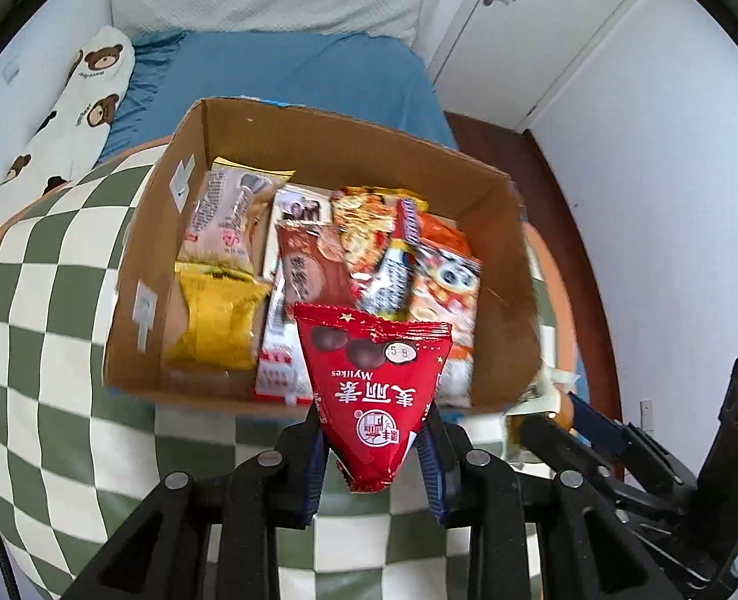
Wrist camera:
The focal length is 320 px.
**Question:** Verify: pixel (x=421, y=195) has smaller depth from the camera than pixel (x=499, y=280).
**Answer:** No

**Question:** Verify: pixel (x=494, y=269) has smaller depth from the camera than pixel (x=368, y=396).
**Answer:** No

**Question:** Tell me how far into the scene pixel (x=474, y=379) sits, measured from the camera.
**Answer:** 0.327 metres

**Question:** Distance between pixel (x=471, y=350) and pixel (x=499, y=280) please
**Answer:** 0.082 metres

**Question:** Looking at this photo, what's the depth of pixel (x=463, y=373)?
**Answer:** 0.328 metres

**Question:** Measure how far pixel (x=474, y=379) and pixel (x=463, y=373) are from each other.
**Answer:** 0.015 metres

**Question:** Looking at this photo, what's the depth of pixel (x=471, y=350)?
**Answer:** 0.336 metres

